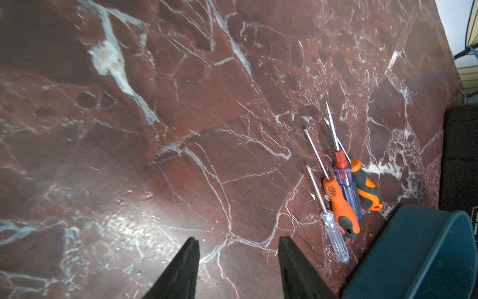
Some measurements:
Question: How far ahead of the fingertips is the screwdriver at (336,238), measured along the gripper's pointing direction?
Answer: Looks like 8.5cm.

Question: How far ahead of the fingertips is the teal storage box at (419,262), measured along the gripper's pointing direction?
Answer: Looks like 6.7cm.

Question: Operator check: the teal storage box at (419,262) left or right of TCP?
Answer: Easy: right.

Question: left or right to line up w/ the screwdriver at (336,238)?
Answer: Hmm, right.

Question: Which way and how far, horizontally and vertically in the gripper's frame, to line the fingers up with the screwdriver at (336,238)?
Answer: Move the gripper 13.0cm right and 11.1cm down.

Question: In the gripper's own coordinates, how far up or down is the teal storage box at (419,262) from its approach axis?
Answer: The gripper should go 13.0cm down.

